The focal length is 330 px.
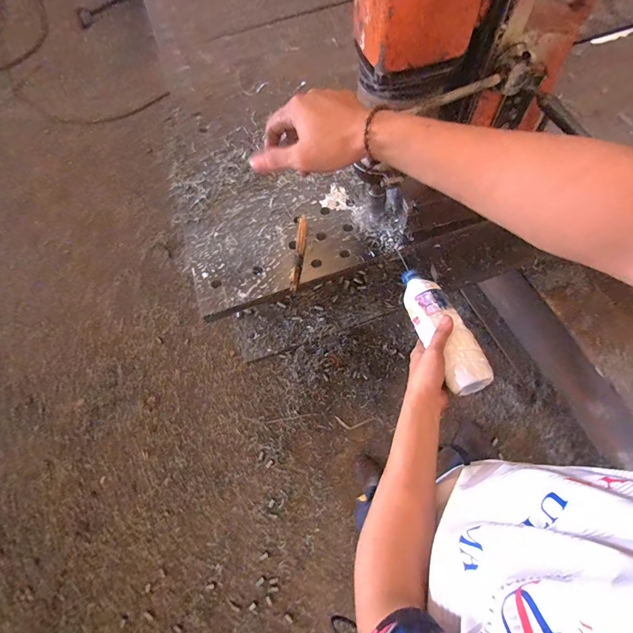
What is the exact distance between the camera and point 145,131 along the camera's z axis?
71.41 inches

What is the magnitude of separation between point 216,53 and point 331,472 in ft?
4.894

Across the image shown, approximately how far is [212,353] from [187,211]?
765 mm

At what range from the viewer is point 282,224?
0.811 m

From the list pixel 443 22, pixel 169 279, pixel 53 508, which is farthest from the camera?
pixel 169 279

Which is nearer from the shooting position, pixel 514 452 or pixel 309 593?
pixel 309 593

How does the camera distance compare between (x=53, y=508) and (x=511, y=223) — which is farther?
(x=53, y=508)

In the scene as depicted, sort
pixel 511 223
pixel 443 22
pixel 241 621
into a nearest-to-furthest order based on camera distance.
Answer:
pixel 511 223
pixel 443 22
pixel 241 621

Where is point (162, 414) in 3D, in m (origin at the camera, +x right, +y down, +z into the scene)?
(-0.628, 0.401, 1.348)

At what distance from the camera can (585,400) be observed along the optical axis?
3.965 ft

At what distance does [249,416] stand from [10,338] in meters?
1.178

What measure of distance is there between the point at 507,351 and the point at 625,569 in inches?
52.51

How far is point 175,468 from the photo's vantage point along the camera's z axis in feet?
4.157

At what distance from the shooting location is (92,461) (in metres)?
1.280

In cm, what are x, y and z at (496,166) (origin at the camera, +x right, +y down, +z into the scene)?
(14.5, -12.0, 26.5)

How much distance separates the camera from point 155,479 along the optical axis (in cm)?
125.0

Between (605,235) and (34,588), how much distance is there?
1748 mm

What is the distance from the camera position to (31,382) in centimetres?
144.0

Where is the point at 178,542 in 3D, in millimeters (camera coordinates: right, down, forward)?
(-493, 805, 1177)

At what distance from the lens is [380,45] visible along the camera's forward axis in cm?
42.0

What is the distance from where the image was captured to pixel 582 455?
3.923 feet

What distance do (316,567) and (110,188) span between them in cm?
217.9

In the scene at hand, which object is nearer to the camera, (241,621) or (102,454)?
(241,621)
